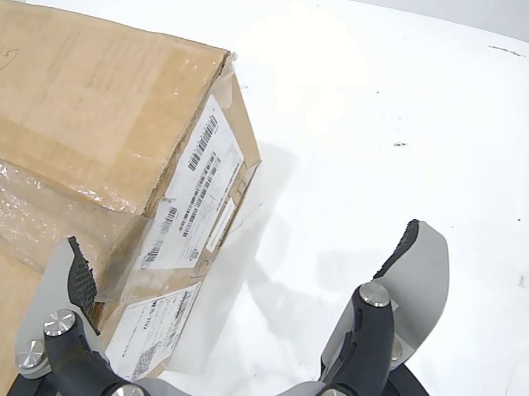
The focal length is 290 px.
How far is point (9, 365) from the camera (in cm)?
14.0
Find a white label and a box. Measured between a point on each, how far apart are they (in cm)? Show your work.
White label: pixel (208, 165), depth ≈ 18.7 cm
Box: pixel (23, 127), depth ≈ 16.3 cm
Offset in the image plane ≈ 10.3 cm
Depth offset = 18.7 - 16.3 = 2.4 cm
Total distance = sqrt(offset in the image plane^2 + depth offset^2) = sqrt(10.3^2 + 2.4^2) = 10.6 cm
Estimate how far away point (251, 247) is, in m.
0.293
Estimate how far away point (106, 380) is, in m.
0.073
